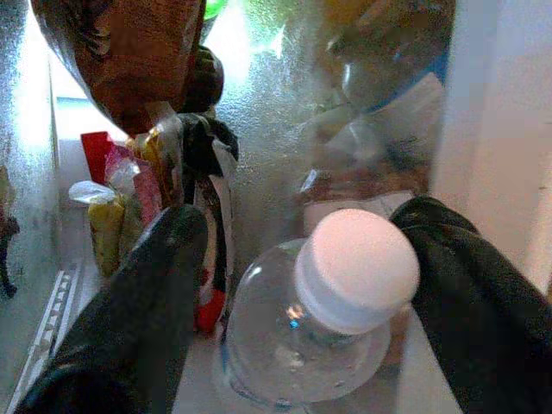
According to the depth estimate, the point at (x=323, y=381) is 11.1 cm from the camera.
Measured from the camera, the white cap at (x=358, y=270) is 7.7 cm away.
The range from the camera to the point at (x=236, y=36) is 32.8 cm.
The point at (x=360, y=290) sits 7.5 cm from the camera.
